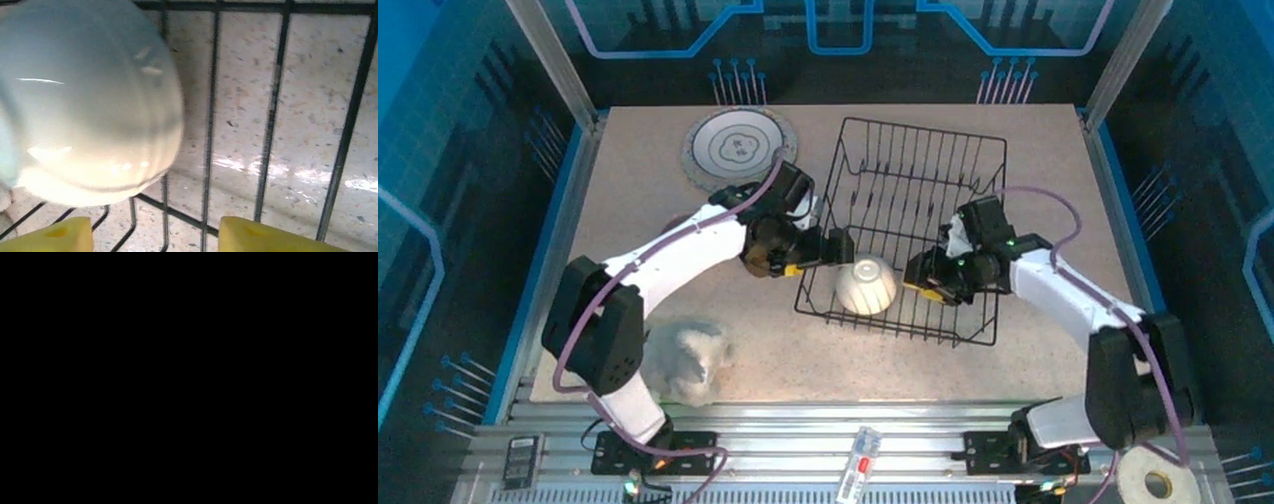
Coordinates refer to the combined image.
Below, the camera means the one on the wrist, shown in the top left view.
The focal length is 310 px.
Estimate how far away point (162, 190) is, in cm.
20.4
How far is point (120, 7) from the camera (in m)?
0.130
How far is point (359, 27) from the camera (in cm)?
11.2
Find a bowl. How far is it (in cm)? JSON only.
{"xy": [75, 94], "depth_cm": 11.1}
